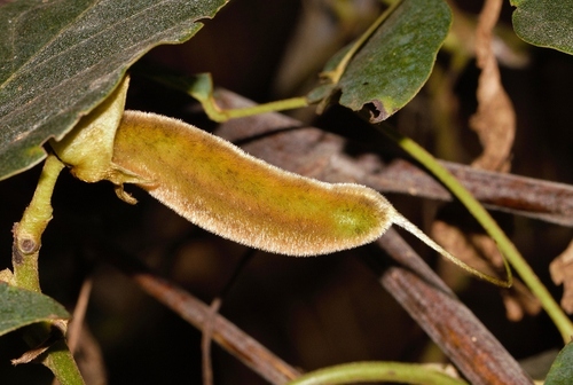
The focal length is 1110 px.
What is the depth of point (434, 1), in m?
0.162
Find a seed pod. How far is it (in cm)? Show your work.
Position in the image: (246, 191)
Opposite edges: (116, 143), (377, 237)
Apparent size = √((377 − 116)² + (237 − 143)²) = 277 px
Actual size ≈ 3.4 cm
Depth = focal length × actual size / apparent size = 1110 × 3.4 / 277 = 13.6 cm
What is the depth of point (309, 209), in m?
0.136
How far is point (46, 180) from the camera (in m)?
0.135
